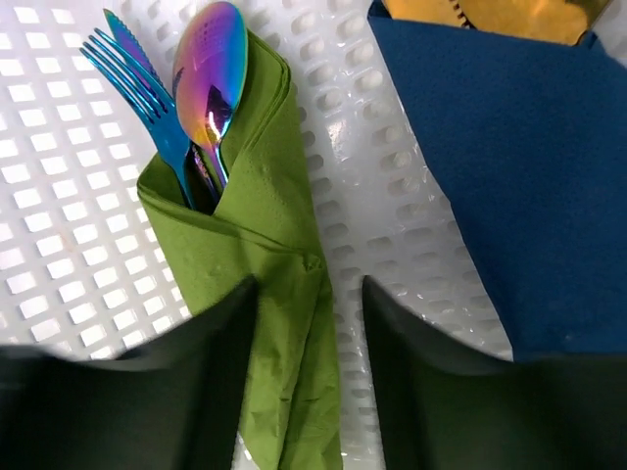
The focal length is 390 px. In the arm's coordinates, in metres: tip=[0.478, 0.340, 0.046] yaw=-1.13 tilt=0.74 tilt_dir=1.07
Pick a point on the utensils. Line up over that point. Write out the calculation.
Utensils: pixel (210, 78)
Spot straight below the gripper: (307, 280)
Error right in the image ~ -0.039 m
Error up in the image ~ 0.075 m
Image right, in the arm's axes = (cos(yaw), sin(yaw)) = (cos(-1.13), sin(-1.13)) = (0.427, -0.904)
Image up, in the arm's axes = (-sin(yaw), cos(yaw)) = (0.904, 0.427)
Move = error right * image right + error up * image up = -0.039 * (0.427, -0.904) + 0.075 * (0.904, 0.427) = (0.051, 0.067) m
Goal = tip + move = (0.478, 0.340) + (0.051, 0.067) = (0.529, 0.407) m
Distance to move = sqrt(0.051**2 + 0.067**2) = 0.084 m
Lined up already (within 0.02 m)? 0.084 >= 0.02, so no
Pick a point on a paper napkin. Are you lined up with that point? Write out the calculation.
Paper napkin: pixel (278, 246)
Spot straight below the gripper: (307, 280)
Error right in the image ~ -0.007 m
Error up in the image ~ 0.015 m
Image right, in the arm's axes = (cos(yaw), sin(yaw)) = (cos(-1.13), sin(-1.13)) = (0.427, -0.904)
Image up, in the arm's axes = (-sin(yaw), cos(yaw)) = (0.904, 0.427)
Move = error right * image right + error up * image up = -0.007 * (0.427, -0.904) + 0.015 * (0.904, 0.427) = (0.011, 0.013) m
Goal = tip + move = (0.478, 0.340) + (0.011, 0.013) = (0.489, 0.353) m
Distance to move = sqrt(0.011**2 + 0.013**2) = 0.017 m
Lined up (within 0.02 m)? 0.017 < 0.02, so yes
